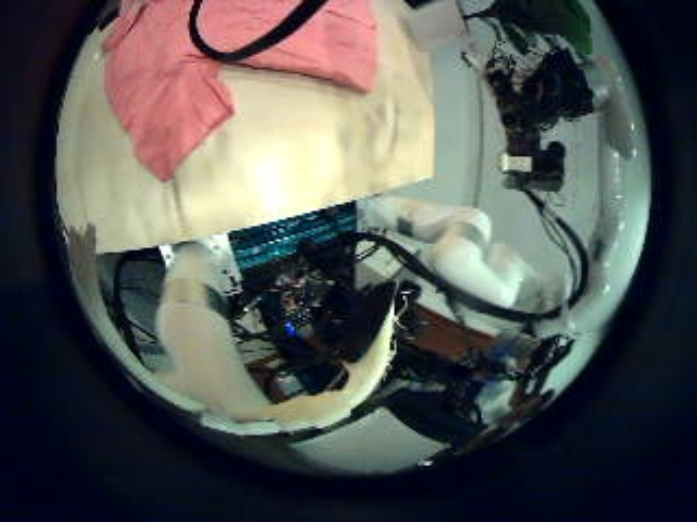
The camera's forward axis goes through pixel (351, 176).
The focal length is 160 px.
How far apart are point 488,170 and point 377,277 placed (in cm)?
99.7

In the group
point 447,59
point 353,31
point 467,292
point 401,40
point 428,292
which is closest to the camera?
point 467,292

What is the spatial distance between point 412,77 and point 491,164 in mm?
749

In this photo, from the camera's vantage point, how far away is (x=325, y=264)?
422 millimetres

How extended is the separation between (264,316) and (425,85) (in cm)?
96.8

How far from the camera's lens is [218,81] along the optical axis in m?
0.172

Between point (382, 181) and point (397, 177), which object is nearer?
point (382, 181)

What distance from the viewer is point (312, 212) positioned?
1.220ft

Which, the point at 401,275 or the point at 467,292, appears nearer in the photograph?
the point at 467,292

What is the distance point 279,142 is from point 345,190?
173mm

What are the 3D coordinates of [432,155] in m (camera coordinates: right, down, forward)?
(0.351, -0.091, 0.667)

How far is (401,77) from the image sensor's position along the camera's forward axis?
1.519 ft

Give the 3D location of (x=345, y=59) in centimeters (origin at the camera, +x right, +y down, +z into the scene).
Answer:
(-1.3, -25.6, 31.3)

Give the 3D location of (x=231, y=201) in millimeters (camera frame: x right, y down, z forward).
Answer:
(-182, 38, 216)

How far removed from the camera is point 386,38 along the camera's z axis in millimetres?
399

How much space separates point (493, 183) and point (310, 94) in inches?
43.27

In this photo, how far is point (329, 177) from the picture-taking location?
334 mm

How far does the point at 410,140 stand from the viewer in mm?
527

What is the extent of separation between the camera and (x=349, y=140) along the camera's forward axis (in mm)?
356

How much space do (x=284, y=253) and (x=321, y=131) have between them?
10.83 inches

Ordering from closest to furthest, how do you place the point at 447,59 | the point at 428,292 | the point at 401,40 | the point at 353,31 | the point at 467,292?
the point at 467,292, the point at 353,31, the point at 401,40, the point at 447,59, the point at 428,292

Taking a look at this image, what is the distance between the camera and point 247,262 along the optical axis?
0.275 meters

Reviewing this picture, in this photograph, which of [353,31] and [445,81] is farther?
[445,81]
